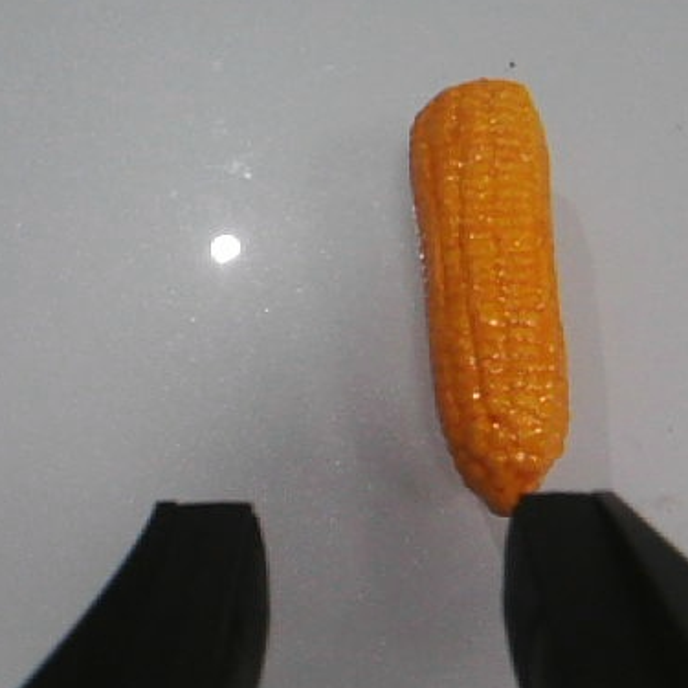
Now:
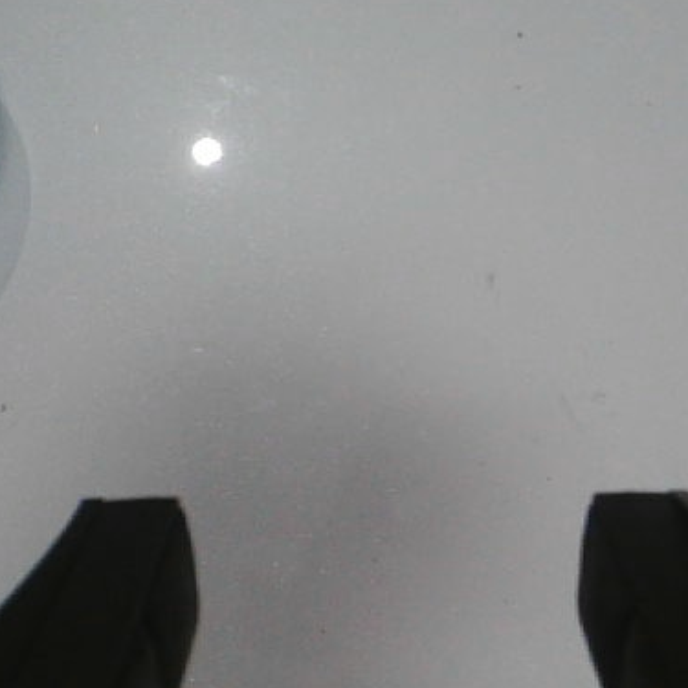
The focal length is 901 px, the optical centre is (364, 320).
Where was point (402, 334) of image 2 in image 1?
[402, 439]
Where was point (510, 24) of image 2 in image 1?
[499, 53]
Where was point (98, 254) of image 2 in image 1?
[22, 375]
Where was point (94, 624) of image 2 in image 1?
on the gripper
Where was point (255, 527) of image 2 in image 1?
out of view
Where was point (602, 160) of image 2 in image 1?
[629, 198]
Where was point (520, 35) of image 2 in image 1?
[511, 64]
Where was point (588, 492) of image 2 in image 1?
hidden
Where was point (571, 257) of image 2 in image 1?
[605, 321]
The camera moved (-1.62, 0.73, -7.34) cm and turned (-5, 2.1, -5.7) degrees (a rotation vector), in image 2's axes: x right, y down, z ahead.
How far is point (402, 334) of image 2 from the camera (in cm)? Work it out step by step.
In image 1: (402, 439)
Lens distortion: small
Corrected for the turn = (402, 439) rotated by (5, -2.1, 5.7) degrees = (361, 361)
Parallax in x = 361 - 402 = -41 px
Pixels from centre = 361 - 364 = -3 px
Depth = (focal length × move right - pixels from centre × move ahead) / parallax = (901 × (-1.62) - (-3) × (-7.34)) / (-41) = (-1459.62 - 22.02) / (-41) = -1481.64 / (-41) = 36.1 cm
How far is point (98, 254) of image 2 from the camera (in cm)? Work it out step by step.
In image 1: (22, 375)
Lens distortion: small
Corrected for the turn = (22, 375) rotated by (5, -2.1, 5.7) degrees = (-16, 260)
Parallax in x = -16 - 98 = -114 px
Pixels from centre = -16 - 364 = -380 px
Depth = (focal length × move right - pixels from centre × move ahead) / parallax = (901 × (-1.62) - (-380) × (-7.34)) / (-114) = (-1459.62 - 2789.2) / (-114) = -4248.82 / (-114) = 37.3 cm
